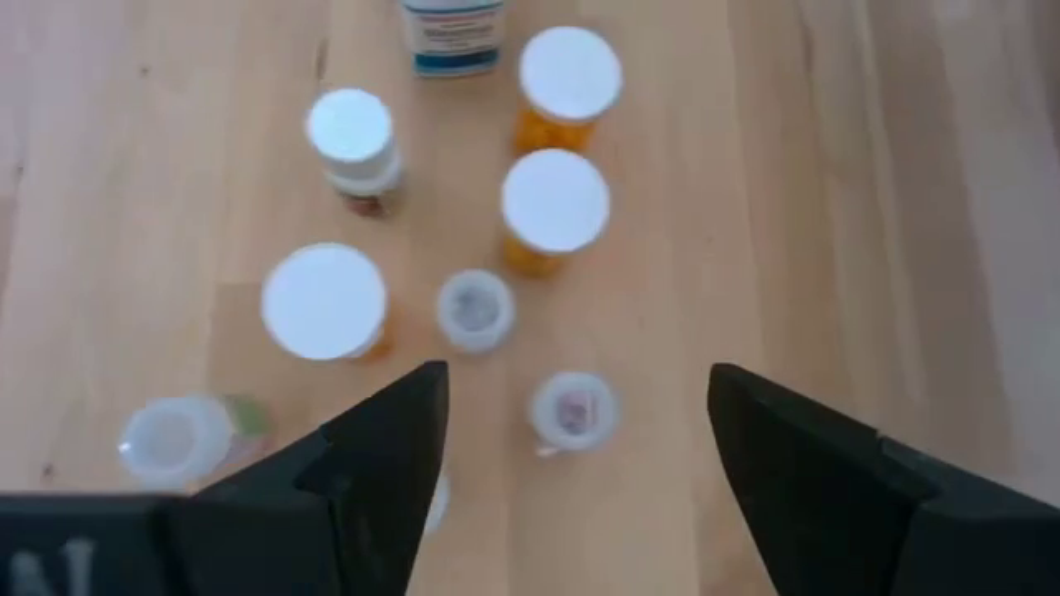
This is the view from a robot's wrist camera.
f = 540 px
[request] The small bottle at pixel (348, 123): how wide (mm)? Reply in plain English.
[reply] About 30 millimetres.
[request] Find the depth of the round white cap at pixel (568, 63). In mm, please. Reply in plain English.
[reply] Looks like 230 millimetres.
